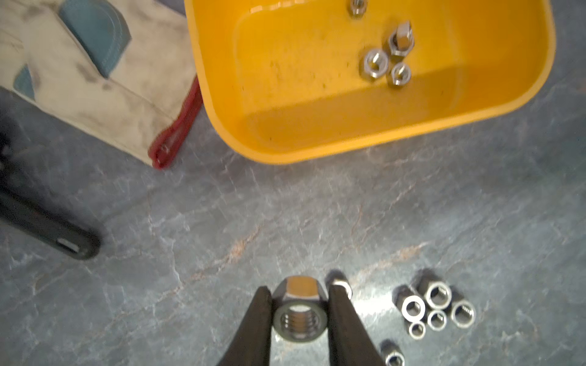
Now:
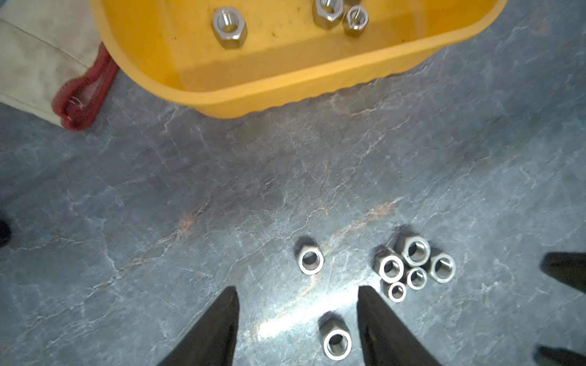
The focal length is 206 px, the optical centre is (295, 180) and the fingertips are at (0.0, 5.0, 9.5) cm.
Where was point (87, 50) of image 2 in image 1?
[173, 106]
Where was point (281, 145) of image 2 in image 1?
[320, 188]
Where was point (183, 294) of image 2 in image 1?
[231, 308]
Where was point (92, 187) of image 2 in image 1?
[167, 213]
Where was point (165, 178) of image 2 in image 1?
[223, 210]
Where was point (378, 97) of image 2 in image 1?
[410, 149]
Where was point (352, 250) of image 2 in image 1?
[377, 286]
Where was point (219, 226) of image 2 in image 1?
[263, 253]
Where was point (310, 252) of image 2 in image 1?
[339, 285]
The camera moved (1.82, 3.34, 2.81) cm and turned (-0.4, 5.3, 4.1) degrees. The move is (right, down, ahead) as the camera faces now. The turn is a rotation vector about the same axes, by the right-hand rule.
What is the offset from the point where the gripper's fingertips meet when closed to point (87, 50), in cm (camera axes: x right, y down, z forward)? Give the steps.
Match in image 1: (173, 106)
Lens distortion: small
Corrected for the turn = (173, 106) rotated by (0.4, -5.3, -4.1) degrees = (140, 110)
Parallax in y = 110 - 50 = 60 px
Pixels from centre = 110 - 180 = -70 px
Depth = (focal length · move down - pixels from centre · move ahead) / parallax = (206 · 3.34 - (-70) · 2.81) / 60 = (688.04 - (-196.7)) / 60 = 884.74 / 60 = 14.7 cm
Right of the camera ≈ -14.9 cm
Down from the camera ≈ -8.6 cm
From the fingertips = (right, down, depth) - fingertips = (-14.9, -8.6, 14.7) - (0.0, 5.0, 9.5) = (-14.9, -13.6, 5.2) cm
Between the fingers? no
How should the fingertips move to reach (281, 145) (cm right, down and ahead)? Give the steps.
Match in image 1: (320, 188)
Lens distortion: small
Corrected for the turn = (320, 188) rotated by (0.4, -5.3, -4.1) degrees = (301, 185)
Parallax in y = 185 - 145 = 40 px
Pixels from centre = 185 - 180 = 5 px
Depth = (focal length · move down - pixels from centre · move ahead) / parallax = (206 · 3.34 - 5 · 2.81) / 40 = (688.04 - 14.05) / 40 = 673.99 / 40 = 16.8 cm
Right of the camera ≈ -1.1 cm
Down from the camera ≈ -2.7 cm
From the fingertips = (right, down, depth) - fingertips = (-1.1, -2.7, 16.8) - (0.0, 5.0, 9.5) = (-1.1, -7.7, 7.3) cm
Between the fingers? no
